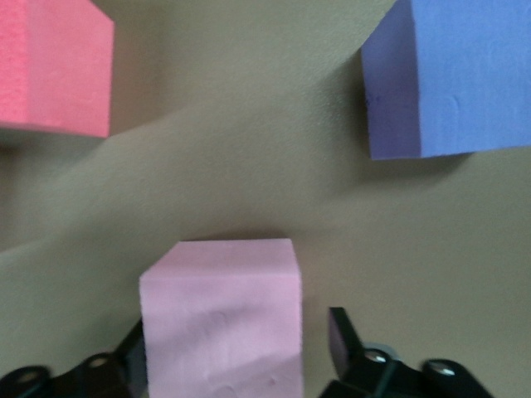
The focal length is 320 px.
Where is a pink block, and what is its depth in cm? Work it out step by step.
Pixel: (221, 300)
Endpoints: (143, 321), (300, 318)
Apparent span = √((300 - 143)² + (321 - 318)²) = 157 px
True span ≈ 5.9 cm
Distance from the camera = focal length · true span / apparent span = 320 · 5.9 / 157 = 12.0 cm
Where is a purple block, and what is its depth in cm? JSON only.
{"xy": [446, 62], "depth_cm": 11.2}
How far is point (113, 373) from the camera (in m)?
0.101
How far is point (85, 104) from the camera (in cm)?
14.9
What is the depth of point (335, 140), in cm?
17.4
